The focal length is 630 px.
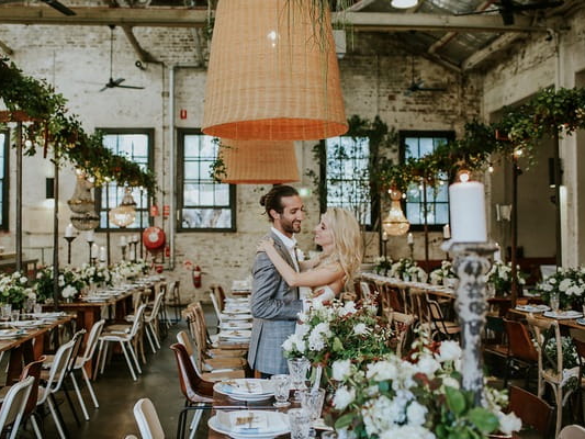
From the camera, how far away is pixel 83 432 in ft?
17.1

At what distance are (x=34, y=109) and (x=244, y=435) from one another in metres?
4.41

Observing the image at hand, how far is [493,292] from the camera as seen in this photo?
26.9ft

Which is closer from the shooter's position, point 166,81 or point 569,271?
point 569,271

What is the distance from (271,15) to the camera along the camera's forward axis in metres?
2.10

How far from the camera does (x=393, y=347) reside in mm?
3577

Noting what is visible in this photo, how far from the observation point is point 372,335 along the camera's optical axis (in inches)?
106

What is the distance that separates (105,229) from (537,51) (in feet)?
32.9

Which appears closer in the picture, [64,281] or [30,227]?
[64,281]

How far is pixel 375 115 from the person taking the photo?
15.1m

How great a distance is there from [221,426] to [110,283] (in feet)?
24.1

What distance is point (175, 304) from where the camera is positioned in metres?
13.5

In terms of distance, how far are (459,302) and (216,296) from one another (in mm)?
7498

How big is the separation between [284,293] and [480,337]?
2118 millimetres

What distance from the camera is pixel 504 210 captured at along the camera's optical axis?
1248cm

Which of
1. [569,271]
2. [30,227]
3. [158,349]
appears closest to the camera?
[569,271]

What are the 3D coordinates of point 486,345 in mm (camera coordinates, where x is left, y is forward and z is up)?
(-2076, 6802, -1343)

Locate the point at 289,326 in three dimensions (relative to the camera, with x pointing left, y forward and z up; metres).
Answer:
(0.02, 3.43, -0.58)

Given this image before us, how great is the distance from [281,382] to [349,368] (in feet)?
2.98

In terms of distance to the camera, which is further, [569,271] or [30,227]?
[30,227]

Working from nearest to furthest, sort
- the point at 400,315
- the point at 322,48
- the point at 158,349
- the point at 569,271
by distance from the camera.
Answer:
the point at 322,48 < the point at 400,315 < the point at 569,271 < the point at 158,349

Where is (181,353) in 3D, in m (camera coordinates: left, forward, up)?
(0.69, 3.96, -0.84)

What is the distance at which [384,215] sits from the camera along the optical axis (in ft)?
49.6
